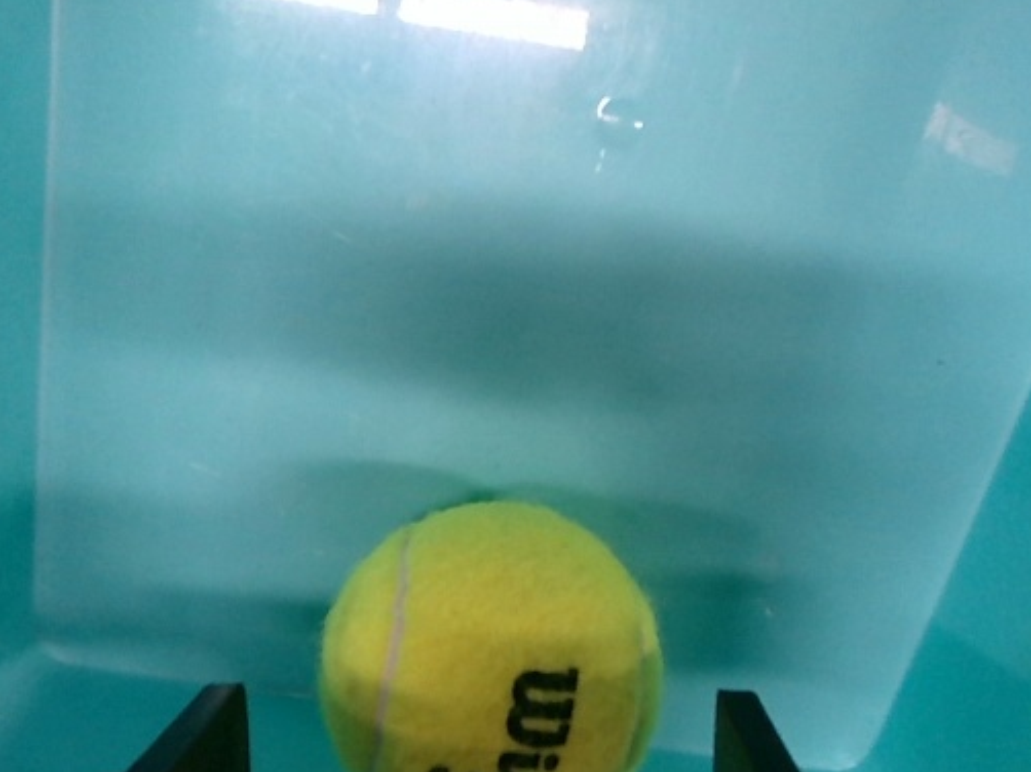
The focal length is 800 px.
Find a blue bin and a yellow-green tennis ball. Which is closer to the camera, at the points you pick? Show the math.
Blue bin: pixel (752, 247), depth ≈ 17.3 cm
Yellow-green tennis ball: pixel (491, 668), depth ≈ 14.0 cm
Compare the depths: 14.0 < 17.3
Closer to the camera: yellow-green tennis ball
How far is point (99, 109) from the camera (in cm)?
15.5
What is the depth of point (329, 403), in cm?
17.8
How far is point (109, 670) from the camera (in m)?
0.195
